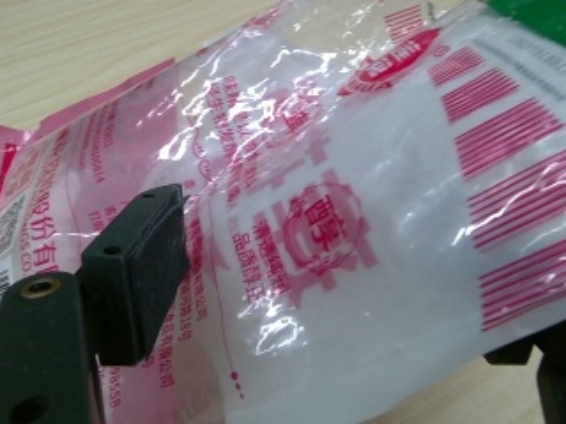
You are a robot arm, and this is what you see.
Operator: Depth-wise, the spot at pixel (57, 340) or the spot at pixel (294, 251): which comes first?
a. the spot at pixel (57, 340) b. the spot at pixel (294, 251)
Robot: a. the spot at pixel (57, 340)
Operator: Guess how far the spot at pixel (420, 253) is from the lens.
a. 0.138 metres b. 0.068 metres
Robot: b. 0.068 metres
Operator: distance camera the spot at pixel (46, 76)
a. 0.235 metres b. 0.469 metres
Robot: a. 0.235 metres
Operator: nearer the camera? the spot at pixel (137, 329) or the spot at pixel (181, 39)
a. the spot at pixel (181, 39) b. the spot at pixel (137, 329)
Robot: b. the spot at pixel (137, 329)
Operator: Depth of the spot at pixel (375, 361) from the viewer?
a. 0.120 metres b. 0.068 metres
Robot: b. 0.068 metres
